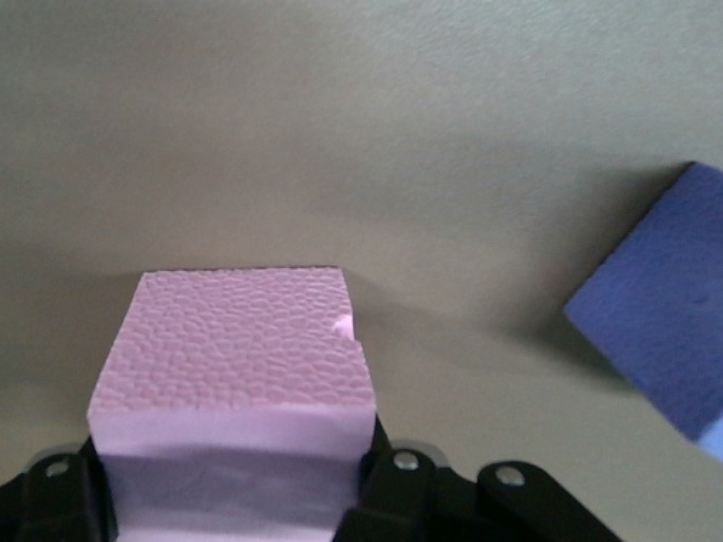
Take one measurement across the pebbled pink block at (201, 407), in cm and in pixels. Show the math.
Physical size ≈ 5.9 cm
Opposite edges: (89, 409), (374, 405)
Size in the image = √((374 - 89)² + (409 - 405)²) = 285 px
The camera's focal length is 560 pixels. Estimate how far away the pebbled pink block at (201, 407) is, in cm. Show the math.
Depth = focal length · physical size / size in the image = 560 · 5.9 / 285 = 11.6 cm
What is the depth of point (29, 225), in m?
0.157
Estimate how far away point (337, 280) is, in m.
0.158
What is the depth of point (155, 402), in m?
0.114
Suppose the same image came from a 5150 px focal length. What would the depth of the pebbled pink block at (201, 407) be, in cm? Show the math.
Depth = focal length · physical size / size in the image = 5150 · 5.9 / 285 = 106.6 cm
